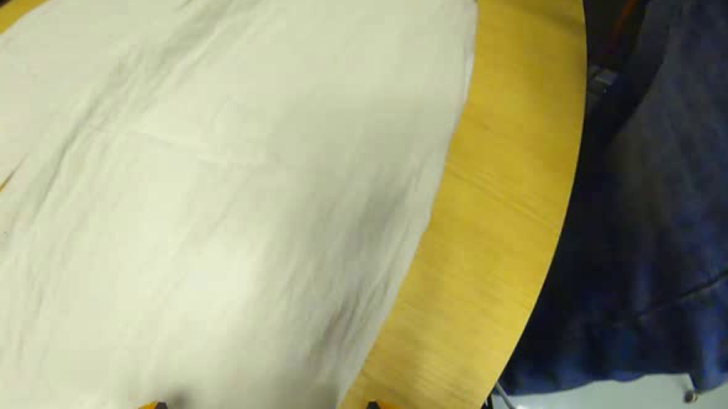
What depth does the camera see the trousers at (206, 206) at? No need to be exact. Looks like 18 centimetres.
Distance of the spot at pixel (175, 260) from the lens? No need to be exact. 16 centimetres from the camera.
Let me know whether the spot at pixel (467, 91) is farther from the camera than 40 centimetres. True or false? false
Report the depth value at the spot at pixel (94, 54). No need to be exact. It's 23 centimetres away.
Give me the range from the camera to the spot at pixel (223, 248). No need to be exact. Its depth is about 17 centimetres.
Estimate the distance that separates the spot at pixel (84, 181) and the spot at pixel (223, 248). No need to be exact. Close to 9 centimetres.
